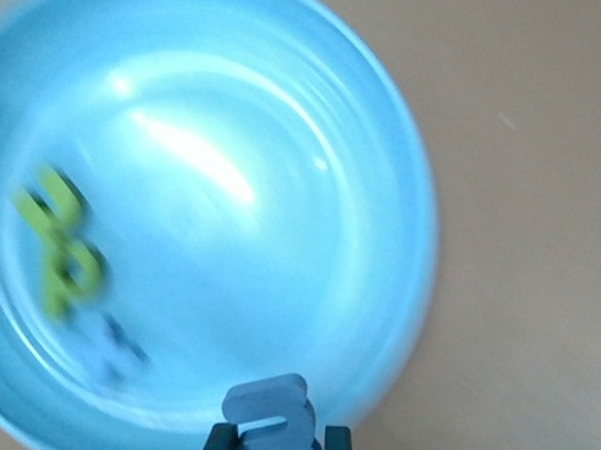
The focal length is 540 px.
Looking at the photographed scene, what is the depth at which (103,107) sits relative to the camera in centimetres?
22.3

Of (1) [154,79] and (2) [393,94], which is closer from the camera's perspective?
(2) [393,94]

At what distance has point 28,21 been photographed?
21.0cm

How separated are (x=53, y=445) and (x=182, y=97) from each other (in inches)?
5.74

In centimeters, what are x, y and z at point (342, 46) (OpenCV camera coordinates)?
(1.6, -6.5, 20.3)

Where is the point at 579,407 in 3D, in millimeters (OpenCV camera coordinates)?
(117, 77, 215)

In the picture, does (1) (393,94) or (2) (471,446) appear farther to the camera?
(2) (471,446)

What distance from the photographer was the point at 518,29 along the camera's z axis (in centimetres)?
22.3

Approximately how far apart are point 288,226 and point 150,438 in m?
0.10

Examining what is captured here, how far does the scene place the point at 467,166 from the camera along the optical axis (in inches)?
8.71

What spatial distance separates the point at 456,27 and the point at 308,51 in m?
0.06

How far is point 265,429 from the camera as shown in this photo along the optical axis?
147 mm

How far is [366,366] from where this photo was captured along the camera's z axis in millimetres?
200

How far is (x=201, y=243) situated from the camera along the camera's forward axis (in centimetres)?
22.1

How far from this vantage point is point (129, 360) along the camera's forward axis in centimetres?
21.8

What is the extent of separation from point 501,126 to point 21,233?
0.20 metres

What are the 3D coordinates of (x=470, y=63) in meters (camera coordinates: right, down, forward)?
(0.069, -0.066, 0.223)

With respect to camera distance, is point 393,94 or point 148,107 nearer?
point 393,94

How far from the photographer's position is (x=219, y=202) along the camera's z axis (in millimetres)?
222

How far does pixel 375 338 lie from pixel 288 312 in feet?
0.12

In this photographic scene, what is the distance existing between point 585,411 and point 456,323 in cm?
6.6
